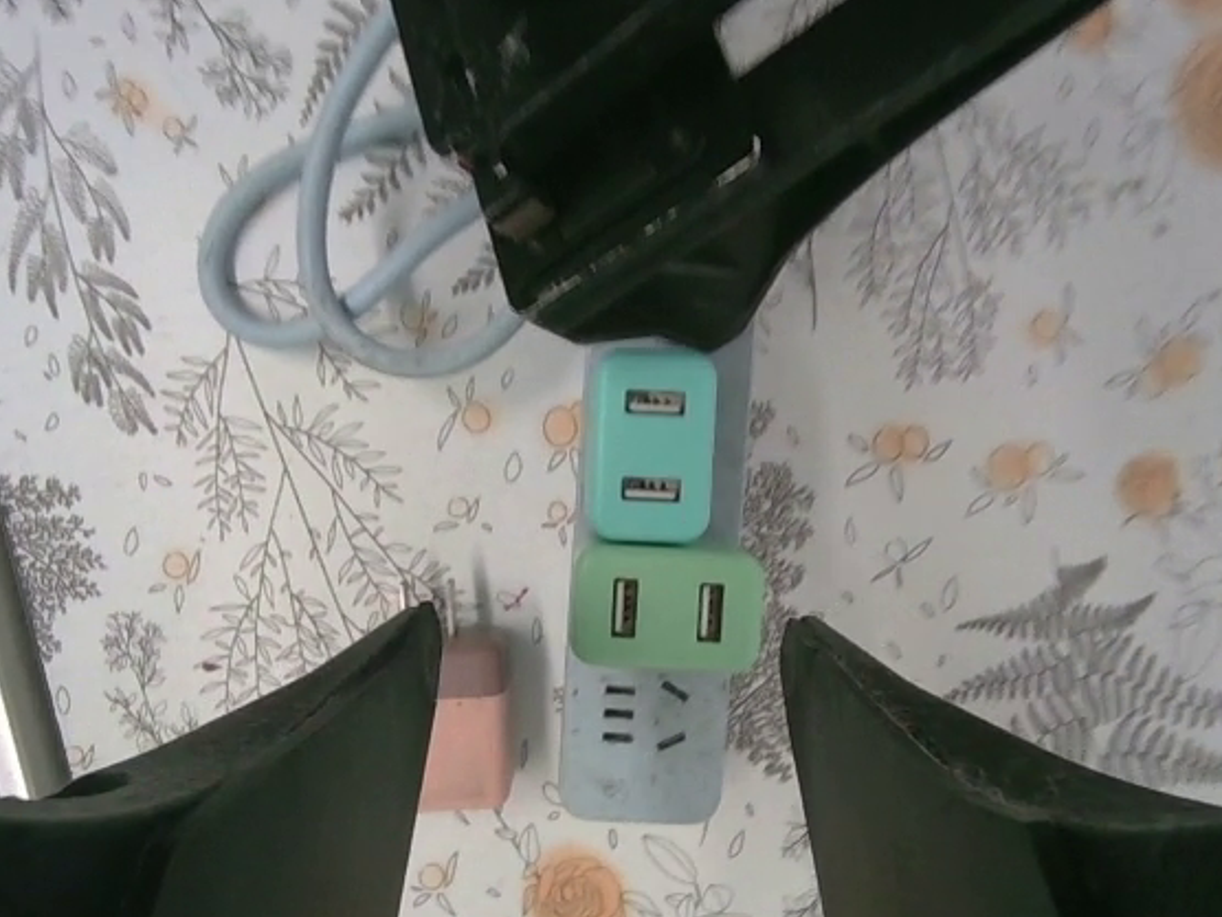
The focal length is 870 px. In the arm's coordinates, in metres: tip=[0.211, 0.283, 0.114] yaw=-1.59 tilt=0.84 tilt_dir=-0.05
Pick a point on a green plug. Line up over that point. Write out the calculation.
Green plug: at (667, 612)
Going straight down, the gripper lands at: (605, 607)
Offset right in the picture ≈ 0.013 m
Offset up in the picture ≈ -0.001 m
Picture right, in the arm's axes = (cos(yaw), sin(yaw)) = (cos(-1.59), sin(-1.59)) = (-0.019, -1.000)
Picture up, in the arm's axes = (-sin(yaw), cos(yaw)) = (1.000, -0.019)
Move = offset right × picture right + offset up × picture up = 0.013 × (-0.019, -1.000) + (-0.001) × (1.000, -0.019) = (-0.001, -0.013) m
Target = tip + move = (0.211, 0.283) + (-0.001, -0.013) = (0.210, 0.270) m
Distance to move = √((-0.001)² + (-0.013)²) = 0.013 m
Lined up to begin with (within 0.02 m)? 0.013 < 0.02, so yes
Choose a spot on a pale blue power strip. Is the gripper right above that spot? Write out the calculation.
Pale blue power strip: at (645, 755)
Going straight down, the gripper lands at: (605, 607)
Offset right in the picture ≈ 0.012 m
Offset up in the picture ≈ -0.045 m
Picture right, in the arm's axes = (cos(yaw), sin(yaw)) = (cos(-1.59), sin(-1.59)) = (-0.019, -1.000)
Picture up, in the arm's axes = (-sin(yaw), cos(yaw)) = (1.000, -0.019)
Move = offset right × picture right + offset up × picture up = 0.012 × (-0.019, -1.000) + (-0.045) × (1.000, -0.019) = (-0.045, -0.011) m
Target = tip + move = (0.211, 0.283) + (-0.045, -0.011) = (0.166, 0.272) m
Distance to move = √((-0.045)² + (-0.011)²) = 0.046 m
Lined up (within 0.02 m)? 0.046 ≥ 0.02, so no
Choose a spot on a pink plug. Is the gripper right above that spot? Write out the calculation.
Pink plug: at (469, 739)
Going straight down, the gripper lands at: (605, 607)
Offset right in the picture ≈ -0.034 m
Offset up in the picture ≈ -0.041 m
Picture right, in the arm's axes = (cos(yaw), sin(yaw)) = (cos(-1.59), sin(-1.59)) = (-0.019, -1.000)
Picture up, in the arm's axes = (-sin(yaw), cos(yaw)) = (1.000, -0.019)
Move = offset right × picture right + offset up × picture up = -0.034 × (-0.019, -1.000) + (-0.041) × (1.000, -0.019) = (-0.040, 0.035) m
Target = tip + move = (0.211, 0.283) + (-0.040, 0.035) = (0.171, 0.318) m
Distance to move = √((-0.040)² + 0.035²) = 0.053 m
Lined up (within 0.02 m)? 0.053 ≥ 0.02, so no
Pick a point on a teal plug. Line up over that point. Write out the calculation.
Teal plug: at (649, 443)
Going straight down, the gripper lands at: (605, 607)
Offset right in the picture ≈ 0.009 m
Offset up in the picture ≈ 0.034 m
Picture right, in the arm's axes = (cos(yaw), sin(yaw)) = (cos(-1.59), sin(-1.59)) = (-0.019, -1.000)
Picture up, in the arm's axes = (-sin(yaw), cos(yaw)) = (1.000, -0.019)
Move = offset right × picture right + offset up × picture up = 0.009 × (-0.019, -1.000) + 0.034 × (1.000, -0.019) = (0.034, -0.010) m
Target = tip + move = (0.211, 0.283) + (0.034, -0.010) = (0.245, 0.273) m
Distance to move = √(0.034² + (-0.010)²) = 0.035 m
Lined up to begin with (within 0.02 m)? 0.035 ≥ 0.02, so no
